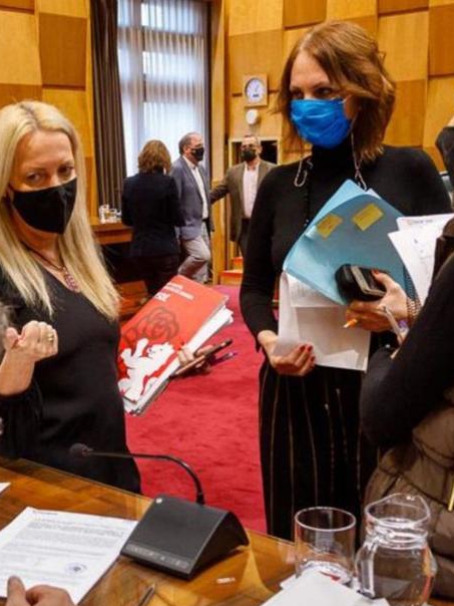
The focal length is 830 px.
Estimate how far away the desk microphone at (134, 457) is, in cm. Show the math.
Edges: (74, 445), (205, 497)
Actual size parallel to the image plane ≈ 22.9 cm
Apparent size = √((205 − 74)² + (497 − 445)²) = 141 px
Depth = focal length × actual size ÷ apparent size = 830 × 22.9 ÷ 141 = 134.8 cm
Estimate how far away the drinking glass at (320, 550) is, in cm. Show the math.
Edges: (332, 507), (332, 579)
Actual size parallel to the image plane ≈ 9.9 cm
Apparent size = 579 − 507 = 72 px
Depth = focal length × actual size ÷ apparent size = 830 × 9.9 ÷ 72 = 114.1 cm
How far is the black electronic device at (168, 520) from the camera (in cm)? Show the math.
Edges: (111, 451), (191, 580)
Actual size parallel to the image plane ≈ 21.9 cm
Apparent size = √((191 − 111)² + (580 − 451)²) = 152 px
Depth = focal length × actual size ÷ apparent size = 830 × 21.9 ÷ 152 = 119.6 cm
